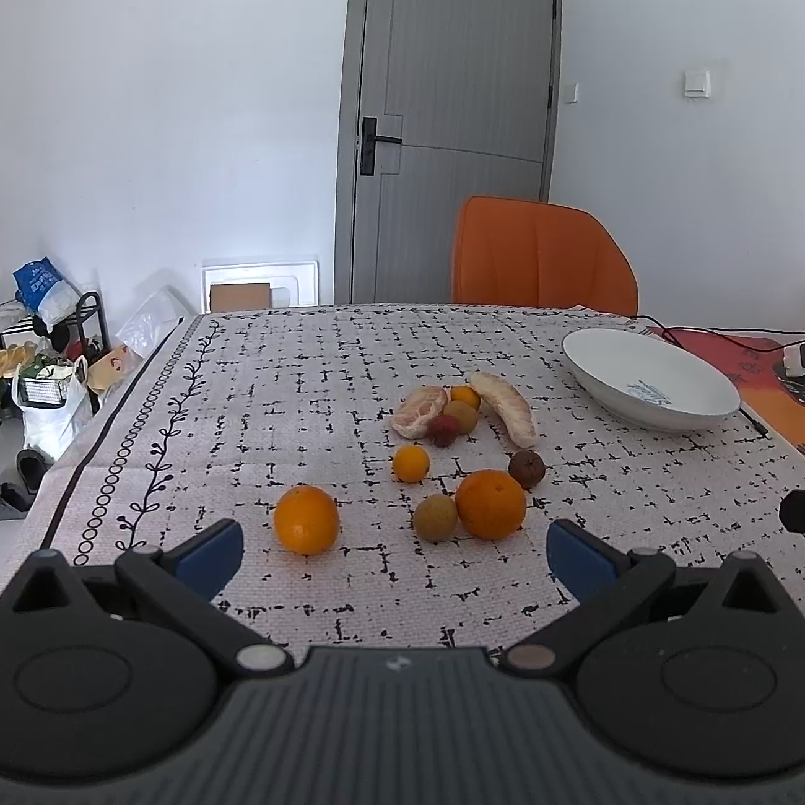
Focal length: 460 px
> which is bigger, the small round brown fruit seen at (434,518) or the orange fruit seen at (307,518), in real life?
orange fruit
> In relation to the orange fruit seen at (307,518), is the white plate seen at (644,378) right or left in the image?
right
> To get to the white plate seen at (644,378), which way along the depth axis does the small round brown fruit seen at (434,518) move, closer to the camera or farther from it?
farther
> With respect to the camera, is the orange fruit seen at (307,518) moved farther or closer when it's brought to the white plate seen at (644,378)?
farther
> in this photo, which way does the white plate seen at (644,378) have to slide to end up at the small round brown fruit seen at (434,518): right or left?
left
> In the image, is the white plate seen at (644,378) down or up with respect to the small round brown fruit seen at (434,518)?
up
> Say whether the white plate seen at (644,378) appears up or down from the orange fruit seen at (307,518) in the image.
up
